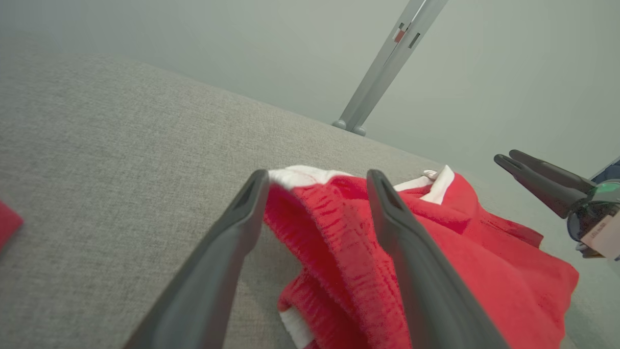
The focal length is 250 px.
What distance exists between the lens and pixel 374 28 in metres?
0.514

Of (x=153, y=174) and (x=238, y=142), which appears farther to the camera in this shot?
(x=238, y=142)

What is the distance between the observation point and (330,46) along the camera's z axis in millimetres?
528

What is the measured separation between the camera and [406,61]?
0.573m

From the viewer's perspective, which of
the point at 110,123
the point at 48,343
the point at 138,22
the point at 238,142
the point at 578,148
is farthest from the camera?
the point at 578,148

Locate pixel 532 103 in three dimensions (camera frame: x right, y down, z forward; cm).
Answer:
(64.8, -20.4, 69.1)

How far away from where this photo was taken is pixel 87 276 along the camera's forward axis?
10.6cm

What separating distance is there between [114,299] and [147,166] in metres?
0.081

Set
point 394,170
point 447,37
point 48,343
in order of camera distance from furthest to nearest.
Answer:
point 447,37 > point 394,170 > point 48,343

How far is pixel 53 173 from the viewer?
0.128 m

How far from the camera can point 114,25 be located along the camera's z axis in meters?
0.448

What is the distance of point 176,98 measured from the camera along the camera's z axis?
22.5 cm

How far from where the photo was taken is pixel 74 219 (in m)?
0.118

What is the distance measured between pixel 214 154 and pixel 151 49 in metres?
0.459

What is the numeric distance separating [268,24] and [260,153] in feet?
1.292

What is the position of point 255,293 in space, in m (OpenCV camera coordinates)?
(-0.028, 0.062, 0.132)

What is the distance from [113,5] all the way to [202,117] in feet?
1.406

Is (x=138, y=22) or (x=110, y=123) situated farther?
(x=138, y=22)

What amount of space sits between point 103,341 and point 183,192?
0.081 meters

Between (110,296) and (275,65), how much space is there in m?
0.528

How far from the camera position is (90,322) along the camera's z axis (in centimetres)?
9.6

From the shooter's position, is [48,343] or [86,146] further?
[86,146]

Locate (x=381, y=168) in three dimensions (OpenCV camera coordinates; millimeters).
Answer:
(85, -8, 292)
